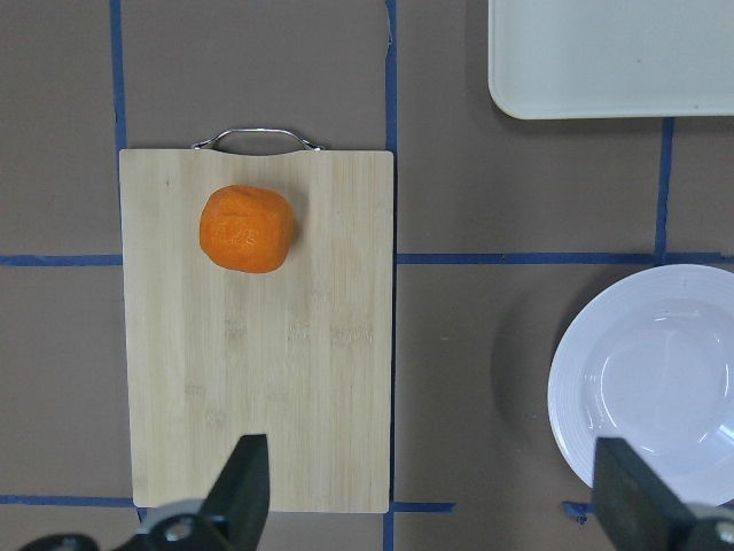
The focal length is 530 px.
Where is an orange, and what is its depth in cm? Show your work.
Position in the image: (248, 227)
Edge pixels: (200, 221), (293, 237)
Size in the image = √((293 - 200)² + (237 - 221)²) = 94 px
Real size ≈ 7.6 cm
Depth = focal length · real size / size in the image = 530 · 7.6 / 94 = 42.9 cm
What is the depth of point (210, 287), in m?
0.485
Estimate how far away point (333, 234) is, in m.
0.477
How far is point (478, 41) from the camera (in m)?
0.462
